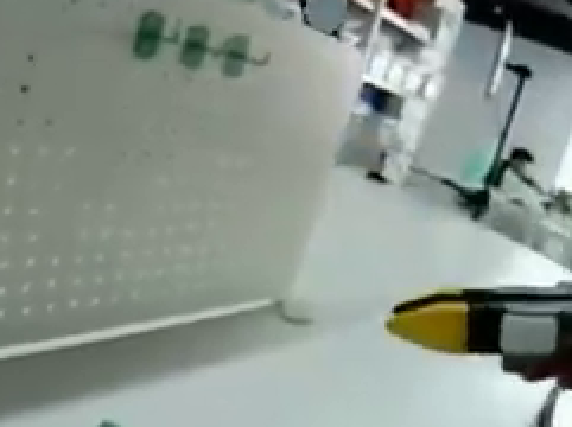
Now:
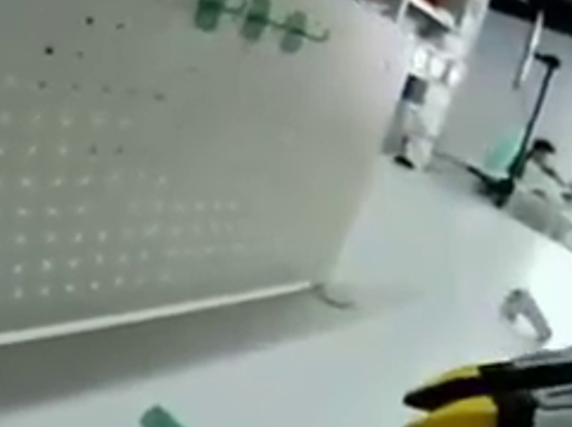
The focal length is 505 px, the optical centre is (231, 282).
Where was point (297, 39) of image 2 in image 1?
[239, 64]
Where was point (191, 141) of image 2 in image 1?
[138, 167]
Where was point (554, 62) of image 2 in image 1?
[525, 72]
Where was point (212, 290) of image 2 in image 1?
[169, 310]
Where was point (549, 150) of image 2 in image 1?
[527, 159]
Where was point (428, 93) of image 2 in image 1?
[405, 108]
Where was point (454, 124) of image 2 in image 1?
[431, 137]
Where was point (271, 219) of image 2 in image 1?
[225, 240]
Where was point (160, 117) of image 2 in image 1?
[106, 145]
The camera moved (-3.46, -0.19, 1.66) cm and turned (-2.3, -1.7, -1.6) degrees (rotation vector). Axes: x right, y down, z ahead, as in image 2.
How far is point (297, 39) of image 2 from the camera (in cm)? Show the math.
Same point in image 1: (239, 64)
Lens distortion: too large to triangulate
Depth by eye ≈ 44.9 cm
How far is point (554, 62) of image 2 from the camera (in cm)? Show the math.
Same point in image 1: (525, 72)
Lens distortion: too large to triangulate
Depth by eye ≈ 175.9 cm
